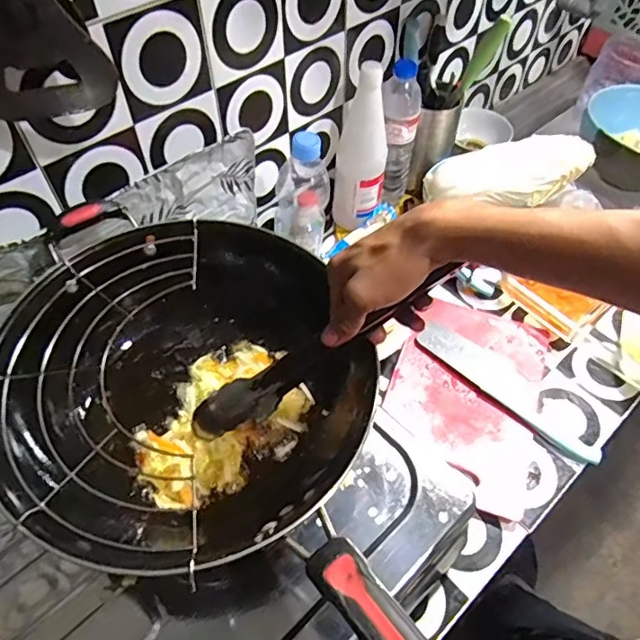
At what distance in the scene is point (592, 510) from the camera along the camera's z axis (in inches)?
52.79

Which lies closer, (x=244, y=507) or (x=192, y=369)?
(x=244, y=507)

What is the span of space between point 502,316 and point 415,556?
0.386 metres

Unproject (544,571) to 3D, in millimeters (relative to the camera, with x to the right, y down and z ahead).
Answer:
(552, 618, 1307)

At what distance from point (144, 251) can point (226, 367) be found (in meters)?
0.137

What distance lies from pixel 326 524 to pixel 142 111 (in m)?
0.423

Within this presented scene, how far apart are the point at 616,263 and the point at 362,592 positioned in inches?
9.73

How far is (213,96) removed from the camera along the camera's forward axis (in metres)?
0.572

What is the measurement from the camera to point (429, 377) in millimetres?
686

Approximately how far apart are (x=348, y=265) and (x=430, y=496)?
24.1 cm

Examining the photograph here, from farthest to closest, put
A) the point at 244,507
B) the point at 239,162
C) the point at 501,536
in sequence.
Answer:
the point at 239,162 → the point at 501,536 → the point at 244,507

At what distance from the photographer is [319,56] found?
641 millimetres

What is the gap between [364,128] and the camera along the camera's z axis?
0.702 metres

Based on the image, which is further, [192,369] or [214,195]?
[214,195]

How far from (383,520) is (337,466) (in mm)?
106

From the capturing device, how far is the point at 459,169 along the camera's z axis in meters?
0.747

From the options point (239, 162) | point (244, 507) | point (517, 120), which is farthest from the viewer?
point (517, 120)

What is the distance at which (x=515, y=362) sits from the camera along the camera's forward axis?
70.6cm

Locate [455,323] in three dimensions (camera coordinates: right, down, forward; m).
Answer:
(0.186, 0.004, 0.729)

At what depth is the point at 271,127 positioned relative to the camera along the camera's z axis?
65.2 cm

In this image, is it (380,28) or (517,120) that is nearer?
(380,28)

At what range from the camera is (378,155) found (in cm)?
73.0

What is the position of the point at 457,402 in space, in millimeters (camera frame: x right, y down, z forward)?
(174, 104, 671)
